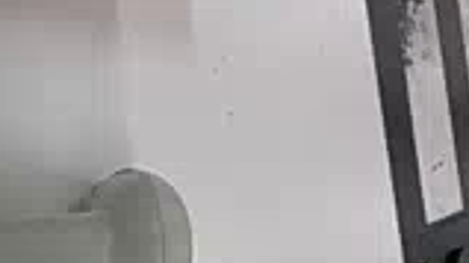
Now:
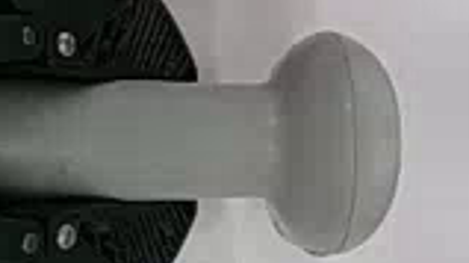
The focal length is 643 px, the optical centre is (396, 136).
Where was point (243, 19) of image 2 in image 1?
[139, 38]
